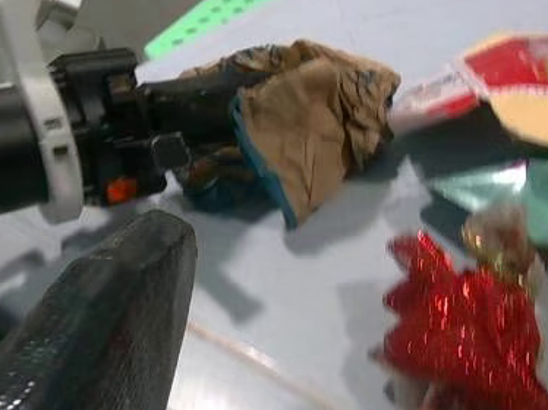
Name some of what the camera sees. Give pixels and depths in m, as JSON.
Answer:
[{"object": "red foil wrapper", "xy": [471, 353], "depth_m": 0.151}]

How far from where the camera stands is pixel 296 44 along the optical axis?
0.888ft

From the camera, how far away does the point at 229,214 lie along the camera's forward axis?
27.1 cm

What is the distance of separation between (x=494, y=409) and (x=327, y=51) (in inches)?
7.01

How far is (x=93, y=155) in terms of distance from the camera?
0.225 metres

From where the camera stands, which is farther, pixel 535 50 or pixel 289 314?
pixel 535 50

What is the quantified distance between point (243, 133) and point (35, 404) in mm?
190

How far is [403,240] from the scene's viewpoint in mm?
193

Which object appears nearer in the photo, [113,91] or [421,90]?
[113,91]

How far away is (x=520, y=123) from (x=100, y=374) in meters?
0.200

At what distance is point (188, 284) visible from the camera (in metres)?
0.101

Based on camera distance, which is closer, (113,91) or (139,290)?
(139,290)

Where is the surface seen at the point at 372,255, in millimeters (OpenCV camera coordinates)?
(40, 20, 236)

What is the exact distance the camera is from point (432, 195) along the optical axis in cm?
25.6

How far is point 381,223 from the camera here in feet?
0.818

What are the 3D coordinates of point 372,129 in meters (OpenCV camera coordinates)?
(0.043, -0.033, 0.259)

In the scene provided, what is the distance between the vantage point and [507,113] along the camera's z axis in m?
0.227

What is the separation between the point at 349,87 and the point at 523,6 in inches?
8.87
